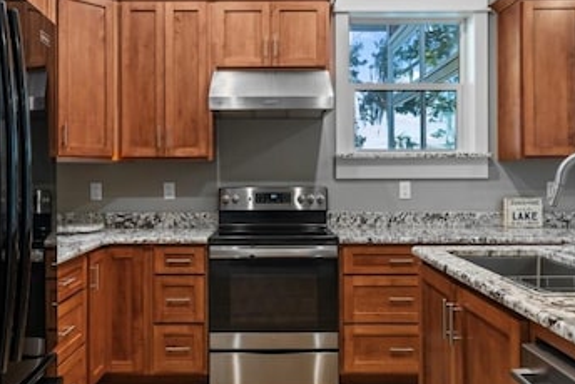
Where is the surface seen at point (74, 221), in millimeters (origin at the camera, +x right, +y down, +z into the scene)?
(-1422, 192, 3878)

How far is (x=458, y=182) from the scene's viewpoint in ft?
13.2

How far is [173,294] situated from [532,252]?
6.49ft

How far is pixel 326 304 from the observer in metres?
3.36

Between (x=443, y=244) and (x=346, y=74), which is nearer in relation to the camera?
(x=443, y=244)

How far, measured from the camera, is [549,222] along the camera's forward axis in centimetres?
398

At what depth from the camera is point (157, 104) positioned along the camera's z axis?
362 cm

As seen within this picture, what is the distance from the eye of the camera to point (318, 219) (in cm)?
386

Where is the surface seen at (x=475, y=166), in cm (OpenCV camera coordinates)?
(127, -18, 399)

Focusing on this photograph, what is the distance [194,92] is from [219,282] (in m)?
1.19

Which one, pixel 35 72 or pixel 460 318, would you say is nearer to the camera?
pixel 35 72

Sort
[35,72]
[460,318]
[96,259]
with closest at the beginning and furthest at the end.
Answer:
[35,72]
[460,318]
[96,259]

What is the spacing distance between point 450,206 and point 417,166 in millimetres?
356

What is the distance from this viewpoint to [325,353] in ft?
11.0

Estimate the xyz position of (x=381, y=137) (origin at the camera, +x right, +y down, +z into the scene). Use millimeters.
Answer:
(657, -382, 4086)

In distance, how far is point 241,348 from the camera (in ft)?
11.0

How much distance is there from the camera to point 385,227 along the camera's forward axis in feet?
12.9

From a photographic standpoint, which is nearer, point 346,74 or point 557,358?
point 557,358

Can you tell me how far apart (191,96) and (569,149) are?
7.70ft

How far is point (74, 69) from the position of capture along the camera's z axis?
11.0 feet

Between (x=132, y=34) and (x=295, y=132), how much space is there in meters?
1.22

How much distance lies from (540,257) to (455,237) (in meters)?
1.13

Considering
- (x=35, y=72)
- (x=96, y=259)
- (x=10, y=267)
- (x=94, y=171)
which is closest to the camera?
(x=10, y=267)
